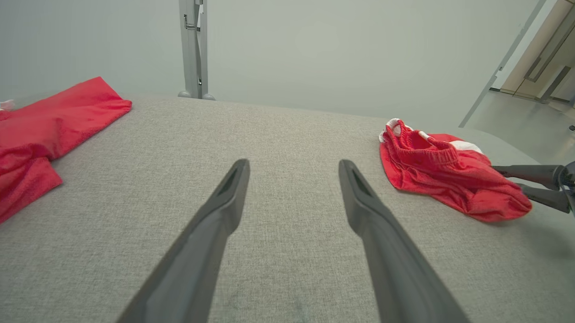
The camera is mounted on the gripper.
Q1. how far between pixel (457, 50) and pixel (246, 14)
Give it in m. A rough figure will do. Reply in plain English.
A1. A string stretched from pixel (457, 50) to pixel (246, 14) would measure 0.63 metres.

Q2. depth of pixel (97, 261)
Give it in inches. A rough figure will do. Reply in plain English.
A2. In this image, the depth of pixel (97, 261) is roughly 6 inches.

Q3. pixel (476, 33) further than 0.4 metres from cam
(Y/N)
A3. Y.

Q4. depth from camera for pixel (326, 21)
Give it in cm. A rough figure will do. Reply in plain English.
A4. The distance between the lens and pixel (326, 21) is 58 centimetres.

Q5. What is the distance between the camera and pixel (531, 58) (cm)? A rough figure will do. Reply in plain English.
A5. The distance from the camera to pixel (531, 58) is 265 centimetres.

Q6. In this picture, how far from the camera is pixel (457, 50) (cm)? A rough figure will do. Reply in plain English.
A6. The distance from the camera to pixel (457, 50) is 65 centimetres.

